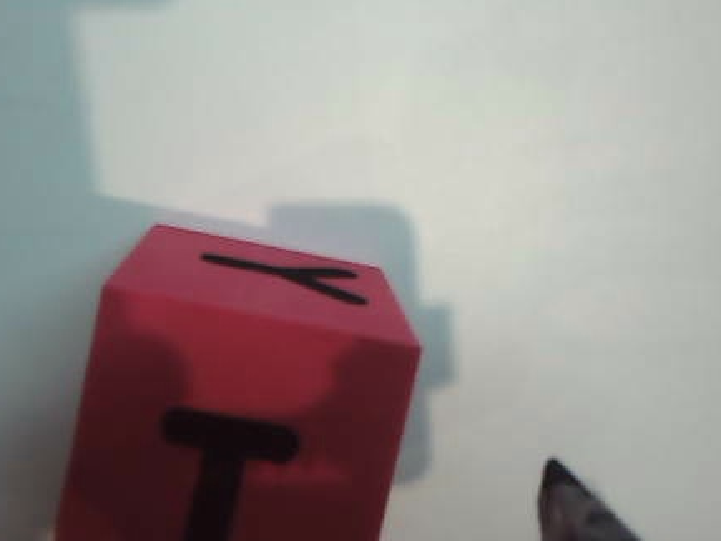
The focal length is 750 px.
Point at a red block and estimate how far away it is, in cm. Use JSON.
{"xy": [253, 365], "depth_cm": 10.7}
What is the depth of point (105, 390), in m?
0.106
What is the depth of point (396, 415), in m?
0.109
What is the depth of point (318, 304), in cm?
12.0
